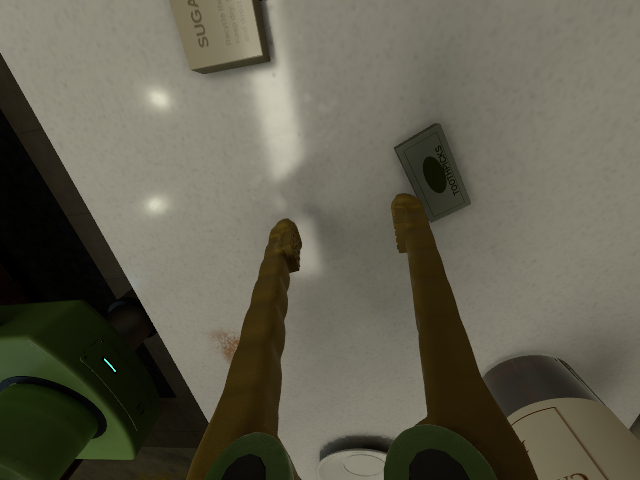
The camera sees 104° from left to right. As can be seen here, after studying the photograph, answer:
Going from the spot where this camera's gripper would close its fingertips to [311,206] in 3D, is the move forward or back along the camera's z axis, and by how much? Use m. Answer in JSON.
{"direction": "forward", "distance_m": 0.042}

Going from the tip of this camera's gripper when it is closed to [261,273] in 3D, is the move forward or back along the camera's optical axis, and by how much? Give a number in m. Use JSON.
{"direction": "back", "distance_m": 0.049}

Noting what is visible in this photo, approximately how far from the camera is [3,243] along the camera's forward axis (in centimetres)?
142.5

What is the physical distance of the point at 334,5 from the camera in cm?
15.5

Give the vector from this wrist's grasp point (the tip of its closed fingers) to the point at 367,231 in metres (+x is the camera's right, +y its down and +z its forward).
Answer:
(0.025, 0.003, 0.047)

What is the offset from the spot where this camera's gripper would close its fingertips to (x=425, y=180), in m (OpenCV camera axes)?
(0.062, -0.034, 0.014)

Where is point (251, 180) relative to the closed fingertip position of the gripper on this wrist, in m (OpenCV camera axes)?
(-0.074, -0.039, 0.036)

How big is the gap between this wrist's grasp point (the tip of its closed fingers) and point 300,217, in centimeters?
5.9

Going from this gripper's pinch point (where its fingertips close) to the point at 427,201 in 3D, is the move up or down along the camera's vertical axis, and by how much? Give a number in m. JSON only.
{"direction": "up", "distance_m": 0.019}

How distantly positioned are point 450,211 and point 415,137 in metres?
0.064

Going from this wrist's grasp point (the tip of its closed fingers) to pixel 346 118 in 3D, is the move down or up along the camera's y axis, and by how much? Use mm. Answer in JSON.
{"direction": "up", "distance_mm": 78}

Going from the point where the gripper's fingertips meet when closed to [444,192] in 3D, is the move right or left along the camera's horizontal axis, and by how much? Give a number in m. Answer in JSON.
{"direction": "right", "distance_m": 0.077}

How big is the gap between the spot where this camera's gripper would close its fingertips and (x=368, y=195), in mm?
48

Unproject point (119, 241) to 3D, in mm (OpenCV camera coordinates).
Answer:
(-199, 1, 247)

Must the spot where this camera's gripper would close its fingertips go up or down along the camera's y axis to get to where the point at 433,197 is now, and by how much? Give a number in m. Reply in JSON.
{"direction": "up", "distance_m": 0.022}

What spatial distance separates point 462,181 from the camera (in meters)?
0.184

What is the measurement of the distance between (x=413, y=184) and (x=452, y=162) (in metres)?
0.030

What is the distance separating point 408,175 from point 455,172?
33 mm

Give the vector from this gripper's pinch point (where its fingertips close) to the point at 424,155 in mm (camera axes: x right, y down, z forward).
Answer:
(58, -50, 6)

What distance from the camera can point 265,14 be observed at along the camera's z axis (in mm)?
160
